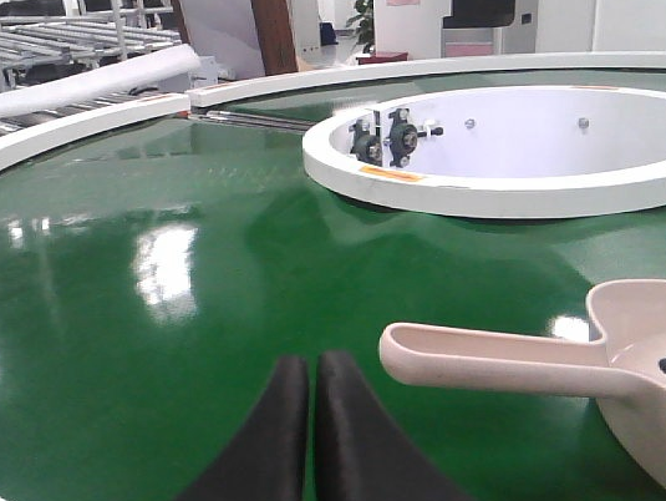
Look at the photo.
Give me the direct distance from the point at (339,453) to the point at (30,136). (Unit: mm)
1125
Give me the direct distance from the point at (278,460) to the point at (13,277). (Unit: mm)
599
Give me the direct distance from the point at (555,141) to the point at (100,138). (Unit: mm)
864
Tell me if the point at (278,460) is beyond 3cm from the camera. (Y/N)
Y
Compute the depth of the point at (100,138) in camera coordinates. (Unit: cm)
118.5
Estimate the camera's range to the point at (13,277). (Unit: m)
0.594
